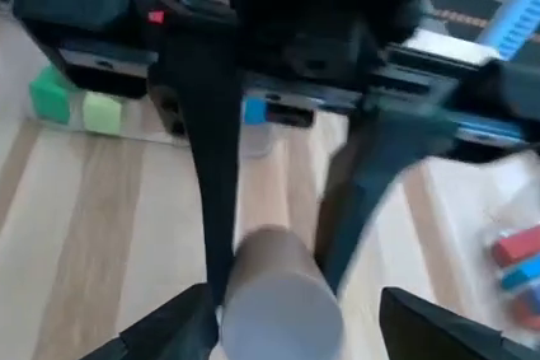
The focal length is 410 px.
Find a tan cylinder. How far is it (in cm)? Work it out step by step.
Location: (282, 317)
Opposite edges: (225, 306), (337, 306)
Size in pixels = 337 - 225 = 112 px
Real size ≈ 3.0 cm
Distance = focal length × real size / size in pixels = 410 × 3.0 / 112 = 11.0 cm
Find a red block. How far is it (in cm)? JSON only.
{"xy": [525, 243], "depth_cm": 40.7}
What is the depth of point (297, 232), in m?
0.367
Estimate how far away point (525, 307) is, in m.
0.367
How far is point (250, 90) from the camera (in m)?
0.147
